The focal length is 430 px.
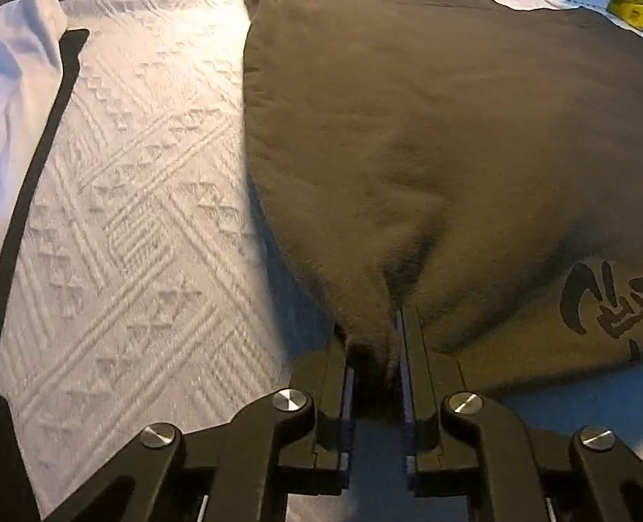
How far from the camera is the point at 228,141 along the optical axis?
0.20 meters

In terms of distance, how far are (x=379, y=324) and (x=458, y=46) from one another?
0.23 meters

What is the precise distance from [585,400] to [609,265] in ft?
0.21

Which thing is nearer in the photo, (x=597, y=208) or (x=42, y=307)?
(x=42, y=307)

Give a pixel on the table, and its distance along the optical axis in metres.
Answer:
(145, 197), 0.178 metres

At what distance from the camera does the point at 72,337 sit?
139mm

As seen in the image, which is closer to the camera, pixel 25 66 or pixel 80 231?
pixel 80 231

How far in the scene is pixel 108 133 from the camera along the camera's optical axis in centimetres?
19.8

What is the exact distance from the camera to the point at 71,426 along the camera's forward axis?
0.12m

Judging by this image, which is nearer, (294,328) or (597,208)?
(294,328)

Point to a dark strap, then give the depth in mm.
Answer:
(28, 197), 169 mm

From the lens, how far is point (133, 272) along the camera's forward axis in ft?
0.52

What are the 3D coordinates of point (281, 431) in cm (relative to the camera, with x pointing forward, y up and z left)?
(7.5, -3.2, 0.8)

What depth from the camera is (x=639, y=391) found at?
137 millimetres

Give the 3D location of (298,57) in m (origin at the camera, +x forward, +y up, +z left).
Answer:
(0.227, 0.117, 0.016)

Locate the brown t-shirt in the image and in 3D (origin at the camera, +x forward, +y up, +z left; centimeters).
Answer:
[485, 113], at (21.1, 8.1, -8.9)

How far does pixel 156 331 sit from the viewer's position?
0.478 feet

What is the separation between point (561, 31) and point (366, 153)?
0.915 ft

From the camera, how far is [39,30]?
0.20 m

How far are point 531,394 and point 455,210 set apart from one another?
0.08 metres
